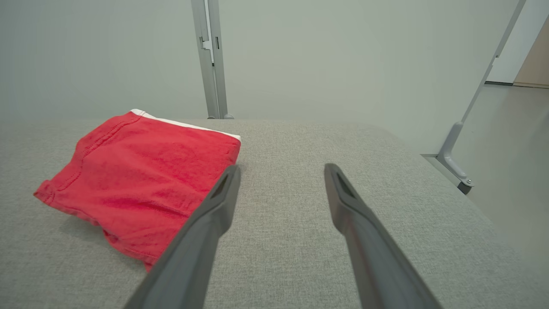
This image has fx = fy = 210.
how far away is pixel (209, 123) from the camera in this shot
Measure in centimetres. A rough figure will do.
Somewhere near 43 centimetres.
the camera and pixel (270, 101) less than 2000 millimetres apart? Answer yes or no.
yes
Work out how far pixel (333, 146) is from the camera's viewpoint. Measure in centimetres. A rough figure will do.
Close to 38 centimetres.
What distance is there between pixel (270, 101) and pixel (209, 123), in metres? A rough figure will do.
Just about 0.39 metres.
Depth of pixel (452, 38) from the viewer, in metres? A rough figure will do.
Approximately 0.69 metres.
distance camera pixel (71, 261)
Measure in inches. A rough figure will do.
It's roughly 7 inches from the lens.
